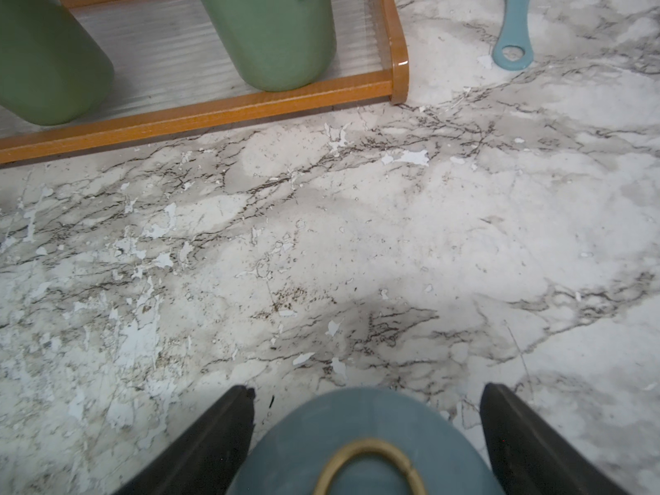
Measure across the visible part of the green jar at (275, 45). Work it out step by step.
Physical size: about 7.2 cm
Edge pixels: (224, 45), (335, 45)
Size in pixels = 335 - 224 = 111 px
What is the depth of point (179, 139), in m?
0.216
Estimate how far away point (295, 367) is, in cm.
15.1
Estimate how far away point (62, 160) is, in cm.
21.7
